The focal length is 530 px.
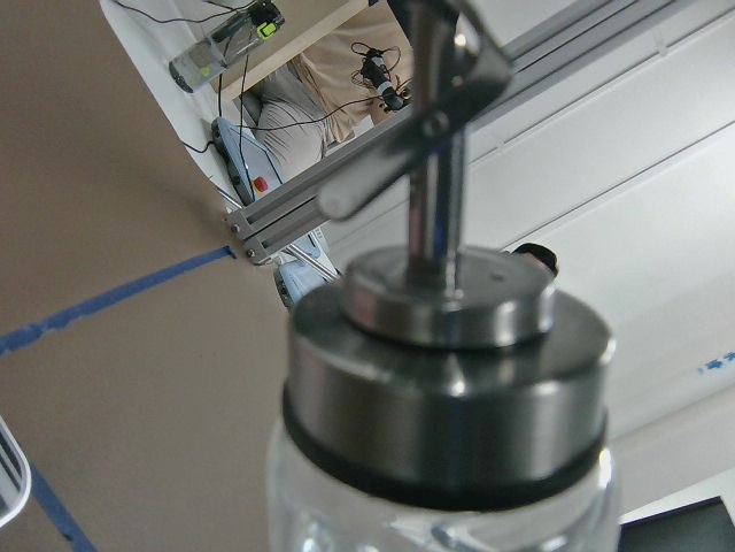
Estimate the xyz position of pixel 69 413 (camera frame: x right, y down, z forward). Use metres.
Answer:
(-0.168, 0.078, 0.297)

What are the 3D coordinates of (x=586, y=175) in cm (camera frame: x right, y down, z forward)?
(98.6, -44.8, 241.0)

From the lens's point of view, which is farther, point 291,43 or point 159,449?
point 291,43

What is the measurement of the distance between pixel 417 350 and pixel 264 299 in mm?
446

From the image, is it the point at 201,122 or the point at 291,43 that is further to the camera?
the point at 291,43

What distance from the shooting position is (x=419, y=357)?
181 millimetres

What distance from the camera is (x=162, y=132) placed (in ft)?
1.947

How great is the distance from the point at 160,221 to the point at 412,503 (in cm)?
39.5

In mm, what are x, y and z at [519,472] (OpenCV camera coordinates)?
(51, 67, 179)

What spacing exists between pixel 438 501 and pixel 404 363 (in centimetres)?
4.5

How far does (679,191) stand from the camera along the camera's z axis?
94.01 inches

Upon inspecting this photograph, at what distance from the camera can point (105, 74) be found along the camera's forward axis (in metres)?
0.541

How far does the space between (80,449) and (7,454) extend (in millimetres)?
44

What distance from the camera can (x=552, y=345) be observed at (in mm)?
205

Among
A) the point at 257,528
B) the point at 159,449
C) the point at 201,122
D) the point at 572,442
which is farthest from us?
the point at 201,122

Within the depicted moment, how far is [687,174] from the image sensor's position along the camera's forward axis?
2.370 meters

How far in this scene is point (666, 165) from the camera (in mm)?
2371

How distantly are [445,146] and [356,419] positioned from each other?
0.321 ft

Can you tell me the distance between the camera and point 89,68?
51.9 cm

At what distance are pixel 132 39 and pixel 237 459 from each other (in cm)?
80.9

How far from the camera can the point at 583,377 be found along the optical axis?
0.199 metres

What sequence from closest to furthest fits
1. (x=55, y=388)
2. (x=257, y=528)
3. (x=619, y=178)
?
(x=55, y=388), (x=257, y=528), (x=619, y=178)

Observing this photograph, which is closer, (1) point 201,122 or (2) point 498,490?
(2) point 498,490
